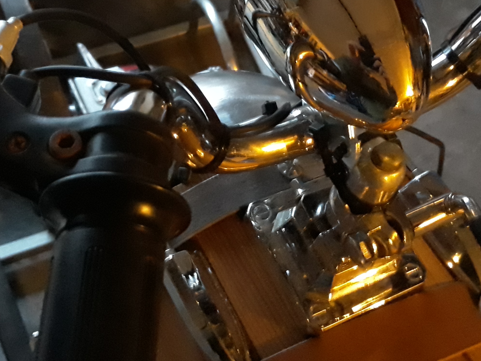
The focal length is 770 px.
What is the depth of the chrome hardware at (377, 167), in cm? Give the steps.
Edge pixels: (376, 137), (376, 206)
Real size ≈ 4.2 cm
Size in the image = 206 − 137 = 69 px
Distance = focal length × real size / size in the image = 770 × 4.2 / 69 = 46.9 cm
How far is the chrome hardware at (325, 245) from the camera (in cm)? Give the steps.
Edge pixels: (285, 274), (409, 221)
Real size ≈ 10.5 cm
Size in the image = √((409 − 285)² + (274 − 221)²) = 135 px
Distance = focal length × real size / size in the image = 770 × 10.5 / 135 = 59.9 cm
